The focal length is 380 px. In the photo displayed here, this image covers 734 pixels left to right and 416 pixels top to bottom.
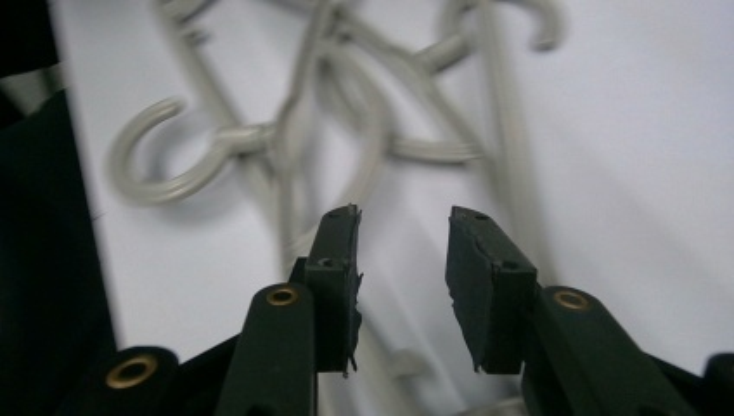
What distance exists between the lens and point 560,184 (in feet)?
0.54

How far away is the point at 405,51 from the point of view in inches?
8.18

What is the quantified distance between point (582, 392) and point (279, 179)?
15.2cm

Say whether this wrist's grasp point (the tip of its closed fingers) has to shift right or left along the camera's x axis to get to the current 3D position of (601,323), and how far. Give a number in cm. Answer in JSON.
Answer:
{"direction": "right", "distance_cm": 3.1}

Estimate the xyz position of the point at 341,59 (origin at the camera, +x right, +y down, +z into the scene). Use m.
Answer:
(-0.014, -0.082, 0.209)

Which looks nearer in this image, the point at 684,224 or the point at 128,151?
the point at 684,224

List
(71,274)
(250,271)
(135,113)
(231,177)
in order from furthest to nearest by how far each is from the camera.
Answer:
(71,274), (135,113), (231,177), (250,271)

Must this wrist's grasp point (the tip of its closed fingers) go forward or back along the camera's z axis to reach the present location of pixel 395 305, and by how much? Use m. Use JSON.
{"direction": "forward", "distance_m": 0.040}

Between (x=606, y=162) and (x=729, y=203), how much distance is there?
0.05m

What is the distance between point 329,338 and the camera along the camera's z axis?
7.6 centimetres

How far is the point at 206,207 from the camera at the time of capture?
0.18 m

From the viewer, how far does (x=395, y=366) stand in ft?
0.47

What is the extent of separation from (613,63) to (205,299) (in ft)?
0.75

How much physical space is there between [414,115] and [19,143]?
0.31 m

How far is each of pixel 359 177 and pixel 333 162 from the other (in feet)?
0.06

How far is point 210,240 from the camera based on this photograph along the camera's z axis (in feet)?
0.58

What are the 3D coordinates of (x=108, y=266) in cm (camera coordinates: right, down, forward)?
(-12.2, 2.8, 17.7)

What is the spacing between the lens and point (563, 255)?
15.2 cm

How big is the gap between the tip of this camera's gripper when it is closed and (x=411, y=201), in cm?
6.1

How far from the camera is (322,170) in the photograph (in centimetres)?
18.4

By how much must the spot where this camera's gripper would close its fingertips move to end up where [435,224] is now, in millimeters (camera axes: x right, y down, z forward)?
(21, 1, 53)

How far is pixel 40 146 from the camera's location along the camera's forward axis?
29.0 cm

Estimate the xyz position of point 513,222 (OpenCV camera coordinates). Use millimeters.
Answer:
(62, 6, 160)

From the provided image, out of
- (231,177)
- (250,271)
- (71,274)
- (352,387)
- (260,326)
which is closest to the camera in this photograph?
(260,326)

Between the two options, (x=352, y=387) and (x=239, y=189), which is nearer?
(x=352, y=387)

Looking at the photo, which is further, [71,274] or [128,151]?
[71,274]

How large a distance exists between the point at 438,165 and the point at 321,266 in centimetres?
11.5
